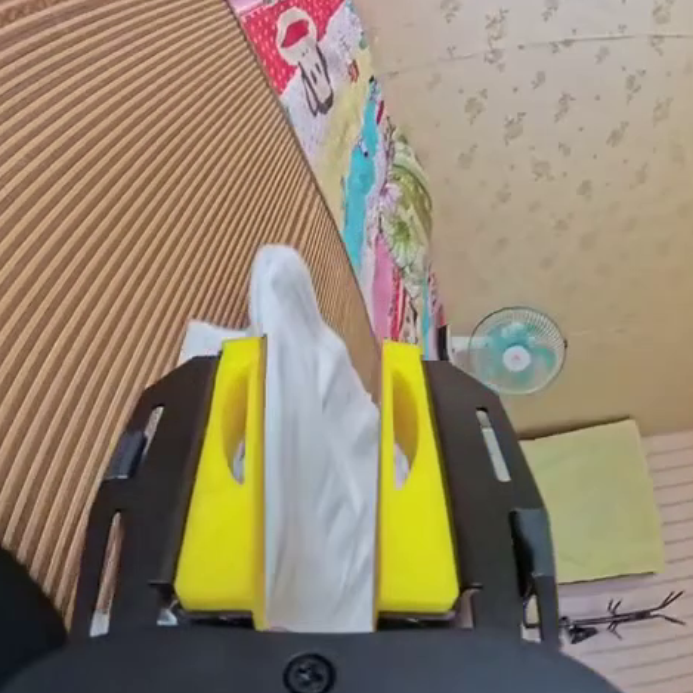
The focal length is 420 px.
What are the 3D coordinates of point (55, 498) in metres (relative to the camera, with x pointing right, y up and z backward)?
(-0.126, -0.066, -0.147)

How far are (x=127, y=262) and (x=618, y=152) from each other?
55.76 inches

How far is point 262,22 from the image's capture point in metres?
0.401

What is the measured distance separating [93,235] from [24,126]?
6.7cm

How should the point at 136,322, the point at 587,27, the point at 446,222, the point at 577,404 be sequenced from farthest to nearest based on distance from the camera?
the point at 577,404 → the point at 446,222 → the point at 587,27 → the point at 136,322

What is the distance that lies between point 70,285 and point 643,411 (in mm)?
2828

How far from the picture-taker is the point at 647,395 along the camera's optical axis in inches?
80.59

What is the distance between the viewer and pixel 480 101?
1.029m

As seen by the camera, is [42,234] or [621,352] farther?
[621,352]

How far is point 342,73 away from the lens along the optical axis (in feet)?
2.281

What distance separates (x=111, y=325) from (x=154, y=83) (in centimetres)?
17.3

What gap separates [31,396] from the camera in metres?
0.146

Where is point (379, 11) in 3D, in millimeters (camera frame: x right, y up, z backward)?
(91, 858, -867)

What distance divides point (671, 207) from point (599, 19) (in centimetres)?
71.5

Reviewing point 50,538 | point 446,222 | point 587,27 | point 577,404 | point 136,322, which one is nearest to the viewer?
point 50,538

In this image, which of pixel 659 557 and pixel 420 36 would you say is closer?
pixel 420 36

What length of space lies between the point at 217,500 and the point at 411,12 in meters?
1.198

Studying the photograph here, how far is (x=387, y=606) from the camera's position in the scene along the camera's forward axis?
62 millimetres

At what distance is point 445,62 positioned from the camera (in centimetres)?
95.8

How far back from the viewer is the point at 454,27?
2.883 feet

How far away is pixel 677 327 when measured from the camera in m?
1.608

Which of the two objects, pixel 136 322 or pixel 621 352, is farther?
pixel 621 352

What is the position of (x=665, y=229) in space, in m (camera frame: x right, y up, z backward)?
(1.172, 0.428, -1.239)
